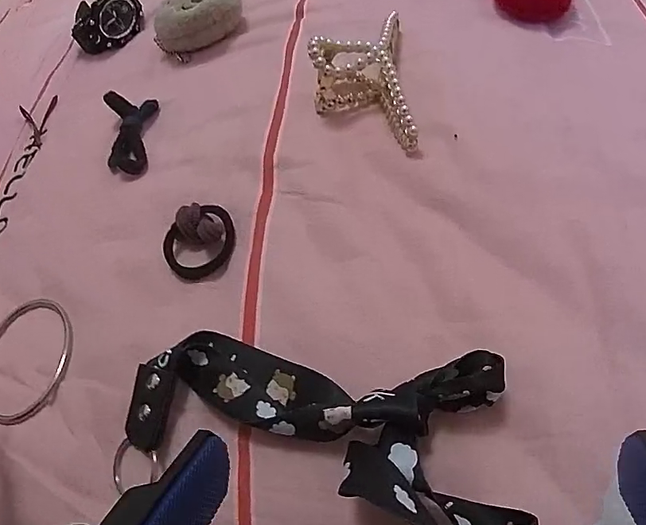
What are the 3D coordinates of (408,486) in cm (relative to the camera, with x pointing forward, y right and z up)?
(12.7, 2.3, -6.3)

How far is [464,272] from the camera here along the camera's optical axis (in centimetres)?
18.9

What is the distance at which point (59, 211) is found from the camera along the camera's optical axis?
0.28 meters

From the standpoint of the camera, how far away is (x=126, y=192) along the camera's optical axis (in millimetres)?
270

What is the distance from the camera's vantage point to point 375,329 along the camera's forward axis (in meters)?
0.19

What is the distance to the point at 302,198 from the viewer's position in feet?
0.76

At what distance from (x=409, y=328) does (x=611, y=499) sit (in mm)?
98

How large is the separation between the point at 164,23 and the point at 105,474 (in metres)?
0.29

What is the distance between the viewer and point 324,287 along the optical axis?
0.20 meters

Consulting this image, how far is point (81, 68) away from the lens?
38.2cm

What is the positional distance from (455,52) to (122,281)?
0.22 m

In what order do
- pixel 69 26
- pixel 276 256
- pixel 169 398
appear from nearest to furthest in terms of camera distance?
pixel 169 398 → pixel 276 256 → pixel 69 26

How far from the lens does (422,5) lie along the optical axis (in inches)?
11.86

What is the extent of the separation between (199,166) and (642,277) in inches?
8.94

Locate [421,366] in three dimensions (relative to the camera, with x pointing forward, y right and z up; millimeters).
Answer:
(173, 36, -38)

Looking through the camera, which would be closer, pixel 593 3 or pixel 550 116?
pixel 550 116

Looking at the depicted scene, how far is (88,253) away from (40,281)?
0.04 m

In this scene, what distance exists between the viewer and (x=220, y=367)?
19.2 centimetres

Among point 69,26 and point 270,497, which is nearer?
point 270,497

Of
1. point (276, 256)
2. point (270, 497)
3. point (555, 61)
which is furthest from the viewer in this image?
point (555, 61)

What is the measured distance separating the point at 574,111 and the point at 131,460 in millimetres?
268

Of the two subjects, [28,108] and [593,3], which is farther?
[28,108]

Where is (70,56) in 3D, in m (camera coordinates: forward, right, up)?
(0.402, -0.254, 0.202)
